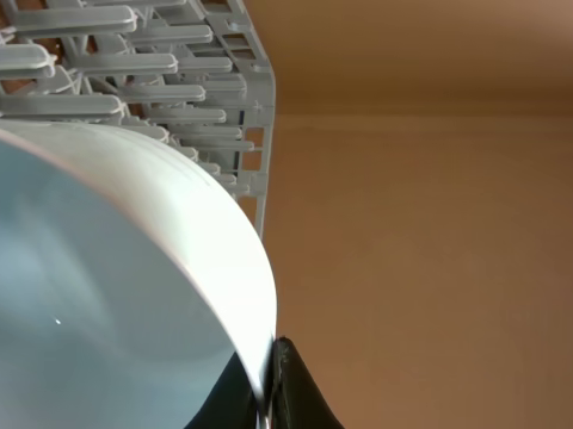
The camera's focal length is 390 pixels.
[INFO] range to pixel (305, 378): 7.1 cm
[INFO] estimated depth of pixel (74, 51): 27.0 cm
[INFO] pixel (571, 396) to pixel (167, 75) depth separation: 15.7 cm
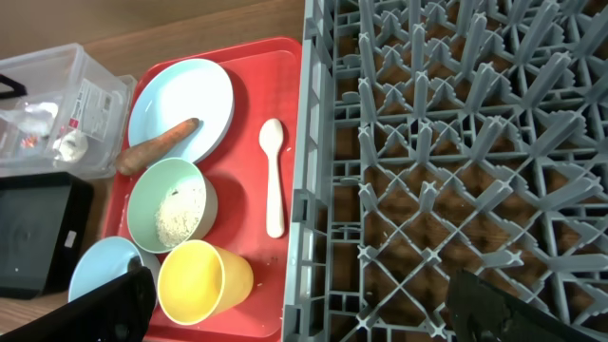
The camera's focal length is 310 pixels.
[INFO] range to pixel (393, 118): 35.0 cm
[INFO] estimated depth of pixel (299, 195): 27.6 cm
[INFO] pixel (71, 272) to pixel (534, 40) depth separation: 15.2 cm
